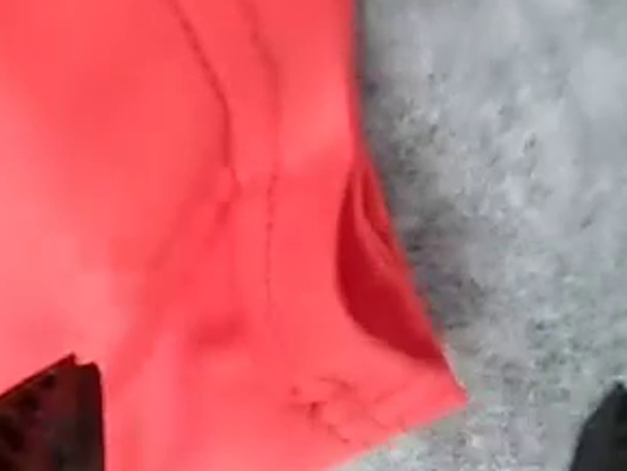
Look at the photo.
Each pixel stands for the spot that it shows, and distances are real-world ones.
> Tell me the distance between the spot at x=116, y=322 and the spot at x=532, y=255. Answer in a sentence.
In the real scene, the spot at x=116, y=322 and the spot at x=532, y=255 are separated by 6.6 cm, point to point.
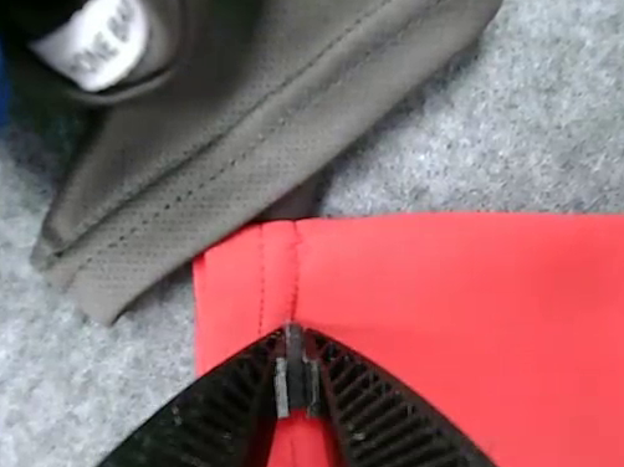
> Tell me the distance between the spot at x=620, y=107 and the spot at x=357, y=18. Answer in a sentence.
In the real scene, the spot at x=620, y=107 and the spot at x=357, y=18 are separated by 7.0 cm, point to point.
